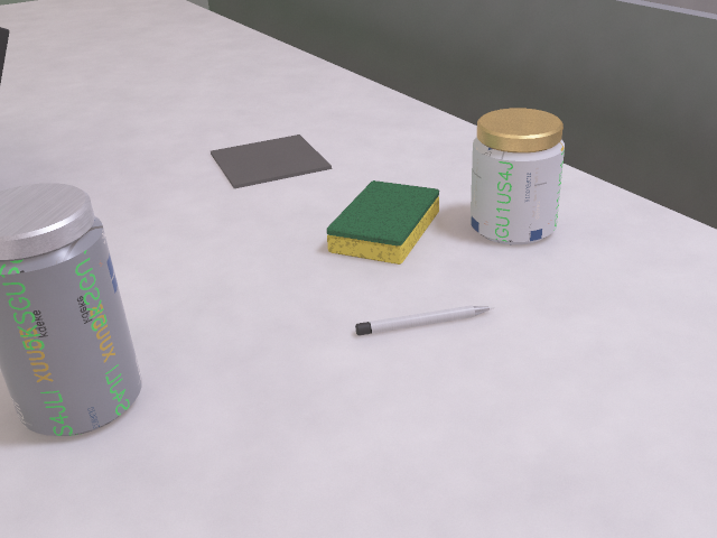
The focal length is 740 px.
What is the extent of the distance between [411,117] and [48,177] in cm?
43.4

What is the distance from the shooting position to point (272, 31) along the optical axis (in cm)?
166.8

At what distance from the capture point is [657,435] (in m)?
0.433

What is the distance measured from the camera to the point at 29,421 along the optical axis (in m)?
0.451

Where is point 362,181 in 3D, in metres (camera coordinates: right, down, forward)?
(0.004, -0.092, 0.769)

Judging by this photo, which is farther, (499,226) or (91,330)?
(499,226)

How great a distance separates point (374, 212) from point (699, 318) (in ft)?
0.907

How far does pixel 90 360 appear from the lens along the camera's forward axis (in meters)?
0.434

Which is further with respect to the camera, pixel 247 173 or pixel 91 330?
pixel 247 173

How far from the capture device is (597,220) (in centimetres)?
66.9

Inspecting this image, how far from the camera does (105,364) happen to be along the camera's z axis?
44.4 centimetres

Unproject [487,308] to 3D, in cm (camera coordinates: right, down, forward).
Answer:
(9.6, 3.0, 54.6)

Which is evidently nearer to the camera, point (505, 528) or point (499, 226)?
point (505, 528)

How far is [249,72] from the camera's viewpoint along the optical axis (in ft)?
3.741

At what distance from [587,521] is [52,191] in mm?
351

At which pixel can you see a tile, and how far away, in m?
(269, 160), 0.817 m

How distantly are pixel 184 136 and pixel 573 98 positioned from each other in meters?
0.494

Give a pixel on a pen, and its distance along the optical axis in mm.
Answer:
[419,319], 535 mm

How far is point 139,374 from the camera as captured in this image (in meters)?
0.485

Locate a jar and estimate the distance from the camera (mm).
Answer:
(517, 175), 598 mm
